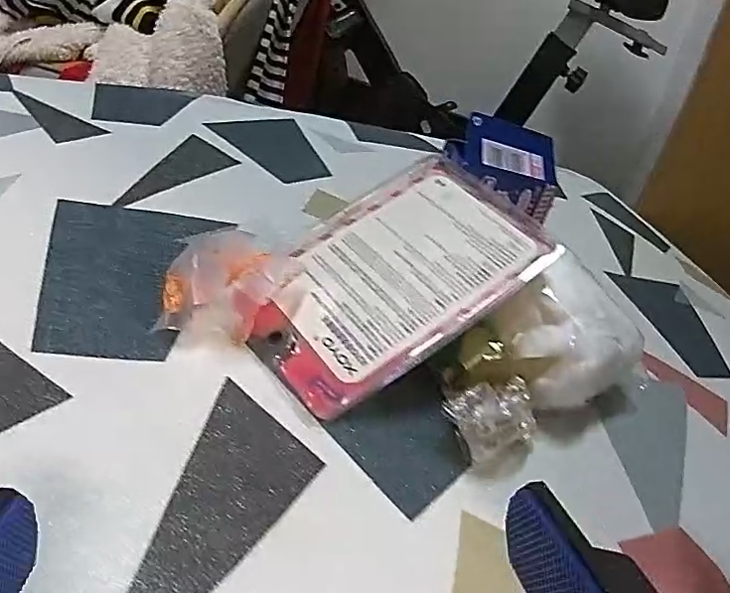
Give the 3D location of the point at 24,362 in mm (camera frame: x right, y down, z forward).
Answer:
(-150, 29, 239)

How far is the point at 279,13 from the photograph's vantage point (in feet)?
2.54

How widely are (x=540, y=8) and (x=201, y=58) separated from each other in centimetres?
91.9

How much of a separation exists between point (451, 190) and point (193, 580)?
251mm

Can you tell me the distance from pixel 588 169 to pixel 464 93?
344mm

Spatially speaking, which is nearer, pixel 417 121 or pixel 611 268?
pixel 611 268

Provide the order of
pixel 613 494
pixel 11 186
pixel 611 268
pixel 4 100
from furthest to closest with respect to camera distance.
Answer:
pixel 611 268 → pixel 4 100 → pixel 11 186 → pixel 613 494

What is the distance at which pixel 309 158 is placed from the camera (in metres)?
0.53

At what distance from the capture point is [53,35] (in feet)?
2.36

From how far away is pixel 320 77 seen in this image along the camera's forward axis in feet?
3.95

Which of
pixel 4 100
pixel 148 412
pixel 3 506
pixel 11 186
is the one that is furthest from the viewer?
pixel 4 100

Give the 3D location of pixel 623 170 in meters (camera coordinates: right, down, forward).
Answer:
(0.610, -0.292, 1.319)

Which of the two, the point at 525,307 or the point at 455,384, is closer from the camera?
the point at 455,384

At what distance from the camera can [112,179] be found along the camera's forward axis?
39.7 cm

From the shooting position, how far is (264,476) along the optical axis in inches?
9.37

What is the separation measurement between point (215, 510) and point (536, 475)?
0.530 feet

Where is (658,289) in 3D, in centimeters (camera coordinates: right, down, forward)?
(28.9, -0.9, 55.0)

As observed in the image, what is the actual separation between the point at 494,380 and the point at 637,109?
47.83 inches

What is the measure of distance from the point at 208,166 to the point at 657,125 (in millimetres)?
1160

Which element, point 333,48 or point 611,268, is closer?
point 611,268

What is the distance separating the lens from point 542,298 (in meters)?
0.32

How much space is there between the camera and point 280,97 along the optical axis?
0.86m

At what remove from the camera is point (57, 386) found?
23.6 centimetres
